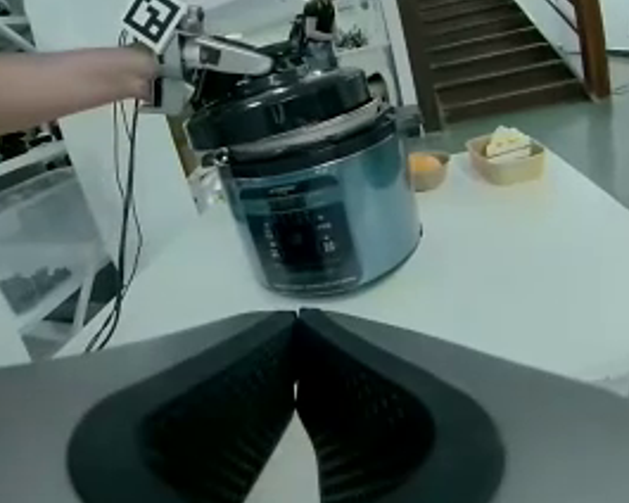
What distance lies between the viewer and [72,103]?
1.199ft

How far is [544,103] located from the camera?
7.839 feet

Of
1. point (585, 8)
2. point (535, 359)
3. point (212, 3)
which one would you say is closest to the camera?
point (535, 359)

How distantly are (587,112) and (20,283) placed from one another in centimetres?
312.7

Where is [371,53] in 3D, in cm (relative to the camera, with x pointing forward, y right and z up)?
(249.5, 46.6, 152.3)

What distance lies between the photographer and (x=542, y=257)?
0.416 m

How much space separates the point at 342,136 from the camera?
0.356 metres

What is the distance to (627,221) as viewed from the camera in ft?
1.312

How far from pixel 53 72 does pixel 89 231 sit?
0.909m

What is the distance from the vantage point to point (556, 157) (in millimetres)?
609

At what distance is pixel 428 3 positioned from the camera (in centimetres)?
335.1

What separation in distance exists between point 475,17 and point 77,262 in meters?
3.918

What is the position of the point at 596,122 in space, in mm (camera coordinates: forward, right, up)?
(1851, 1812, 698)

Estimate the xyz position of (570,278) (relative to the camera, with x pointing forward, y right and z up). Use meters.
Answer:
(0.370, 0.285, -0.046)

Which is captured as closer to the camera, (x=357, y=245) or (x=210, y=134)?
(x=210, y=134)

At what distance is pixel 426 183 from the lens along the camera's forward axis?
65.5 centimetres

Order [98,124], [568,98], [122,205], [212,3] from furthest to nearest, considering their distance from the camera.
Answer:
[212,3] → [568,98] → [122,205] → [98,124]

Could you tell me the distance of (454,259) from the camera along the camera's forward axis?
0.471 metres

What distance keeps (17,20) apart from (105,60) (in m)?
0.881

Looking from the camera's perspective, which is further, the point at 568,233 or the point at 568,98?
the point at 568,98

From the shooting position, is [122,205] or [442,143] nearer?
[122,205]

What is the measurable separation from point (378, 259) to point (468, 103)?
268.8 centimetres

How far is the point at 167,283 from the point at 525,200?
606mm
